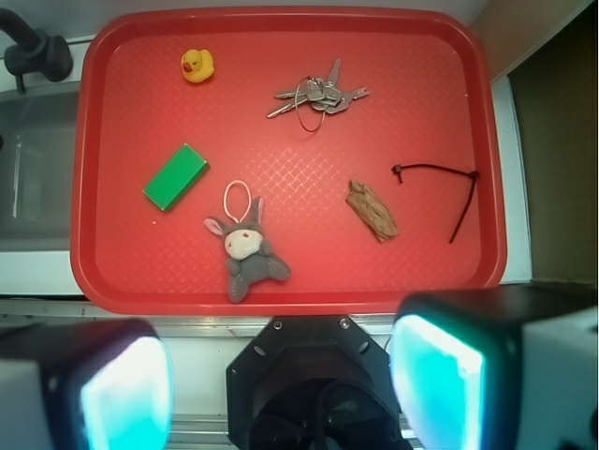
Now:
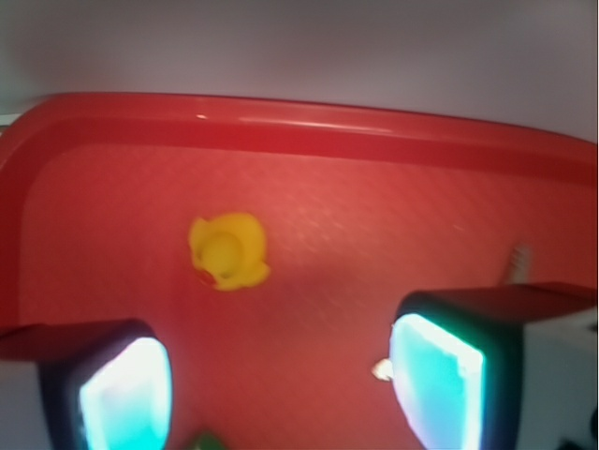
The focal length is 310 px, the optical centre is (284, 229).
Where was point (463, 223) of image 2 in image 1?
[280, 53]
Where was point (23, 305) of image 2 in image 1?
[87, 110]
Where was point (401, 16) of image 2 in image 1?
out of view
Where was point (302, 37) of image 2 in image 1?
out of view
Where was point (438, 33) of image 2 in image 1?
out of view
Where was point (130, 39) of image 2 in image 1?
out of view
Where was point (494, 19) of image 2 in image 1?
out of view
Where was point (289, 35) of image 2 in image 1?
out of view
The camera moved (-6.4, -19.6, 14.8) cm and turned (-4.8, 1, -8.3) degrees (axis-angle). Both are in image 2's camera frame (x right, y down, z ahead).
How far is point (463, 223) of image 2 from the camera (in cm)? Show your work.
Same point in image 1: (280, 53)
Lens distortion: small
Without the rotation = (280, 53) rotated by (4.8, -1, 8.3) degrees = (303, 18)
Parallax in y = 18 - 223 = -205 px
Pixels from centre = 18 - 229 = -211 px
Depth = (focal length * move down - pixels from centre * move ahead) / parallax = (310 * (-19.6) - (-211) * 14.8) / (-205) = (-6076 - (-3122.8)) / (-205) = -2953.2 / (-205) = 14.4 cm
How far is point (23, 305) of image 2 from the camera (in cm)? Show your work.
Same point in image 1: (87, 110)
Lens distortion: too large to triangulate
Depth ≈ 12.2 cm
